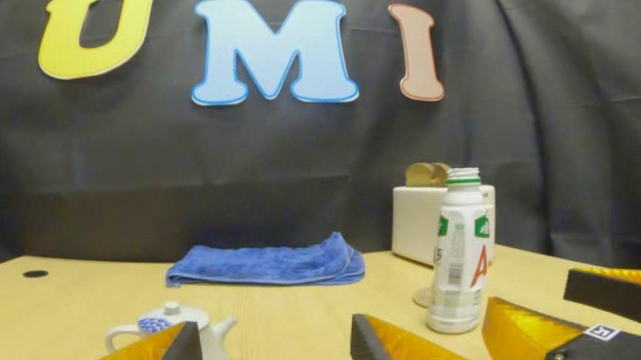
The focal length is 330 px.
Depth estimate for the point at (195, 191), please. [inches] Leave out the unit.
25.6

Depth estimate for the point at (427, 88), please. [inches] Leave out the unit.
31.3

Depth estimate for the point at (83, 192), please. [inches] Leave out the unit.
22.9

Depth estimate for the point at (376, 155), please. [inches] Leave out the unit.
29.6

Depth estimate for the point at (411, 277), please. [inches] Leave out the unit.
22.1

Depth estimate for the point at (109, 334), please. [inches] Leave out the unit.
8.4

